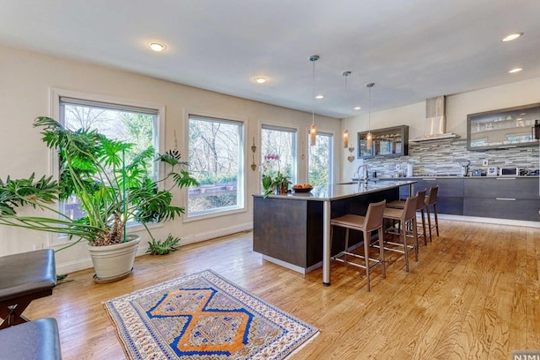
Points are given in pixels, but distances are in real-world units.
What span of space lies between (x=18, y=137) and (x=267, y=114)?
3858mm

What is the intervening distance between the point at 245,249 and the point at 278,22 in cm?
296

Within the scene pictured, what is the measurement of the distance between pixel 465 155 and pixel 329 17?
472 cm

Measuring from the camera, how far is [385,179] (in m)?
6.10

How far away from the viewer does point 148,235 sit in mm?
3683

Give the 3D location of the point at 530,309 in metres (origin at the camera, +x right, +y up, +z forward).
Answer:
(2.15, -1.06, 2.01)

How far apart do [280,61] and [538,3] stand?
2.50 meters

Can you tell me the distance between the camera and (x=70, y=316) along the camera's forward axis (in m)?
2.09

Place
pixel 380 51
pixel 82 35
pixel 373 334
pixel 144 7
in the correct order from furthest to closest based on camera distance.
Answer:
pixel 380 51
pixel 82 35
pixel 144 7
pixel 373 334

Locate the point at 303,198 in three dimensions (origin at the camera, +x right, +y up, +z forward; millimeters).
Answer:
(357, -203, 2616)

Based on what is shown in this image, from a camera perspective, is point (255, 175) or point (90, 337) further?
point (255, 175)

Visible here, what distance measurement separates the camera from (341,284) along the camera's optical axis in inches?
101

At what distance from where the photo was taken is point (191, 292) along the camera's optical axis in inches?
95.1

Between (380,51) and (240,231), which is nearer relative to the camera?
(380,51)

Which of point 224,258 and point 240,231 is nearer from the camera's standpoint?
point 224,258

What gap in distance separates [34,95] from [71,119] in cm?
40

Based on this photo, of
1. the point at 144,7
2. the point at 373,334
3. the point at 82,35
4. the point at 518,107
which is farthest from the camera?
the point at 518,107

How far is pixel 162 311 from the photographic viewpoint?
2.09 meters

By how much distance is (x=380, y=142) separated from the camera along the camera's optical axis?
6.30 meters

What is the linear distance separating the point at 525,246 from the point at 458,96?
322cm

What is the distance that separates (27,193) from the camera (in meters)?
2.46

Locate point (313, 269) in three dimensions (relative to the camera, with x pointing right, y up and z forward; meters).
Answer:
(0.51, -1.07, 2.92)

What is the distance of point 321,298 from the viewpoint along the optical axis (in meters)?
2.29
